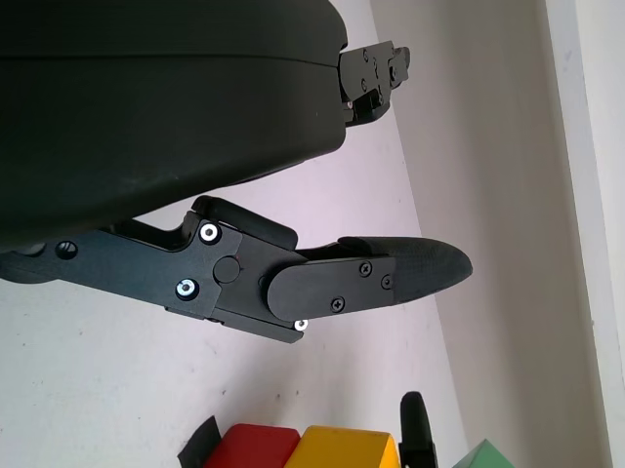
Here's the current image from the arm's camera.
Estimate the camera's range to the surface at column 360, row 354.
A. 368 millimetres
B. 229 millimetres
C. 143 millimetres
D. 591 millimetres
A. 368 millimetres
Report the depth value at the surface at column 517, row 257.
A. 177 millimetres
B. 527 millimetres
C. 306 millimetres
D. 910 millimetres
B. 527 millimetres
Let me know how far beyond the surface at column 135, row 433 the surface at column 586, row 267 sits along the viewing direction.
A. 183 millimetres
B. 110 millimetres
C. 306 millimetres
C. 306 millimetres
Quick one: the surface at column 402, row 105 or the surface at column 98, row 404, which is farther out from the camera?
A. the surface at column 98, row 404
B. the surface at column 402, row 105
B. the surface at column 402, row 105
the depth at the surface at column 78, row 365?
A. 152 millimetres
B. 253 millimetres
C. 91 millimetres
A. 152 millimetres
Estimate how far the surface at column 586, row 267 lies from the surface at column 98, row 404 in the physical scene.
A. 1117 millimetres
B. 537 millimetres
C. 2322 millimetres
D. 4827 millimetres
B. 537 millimetres
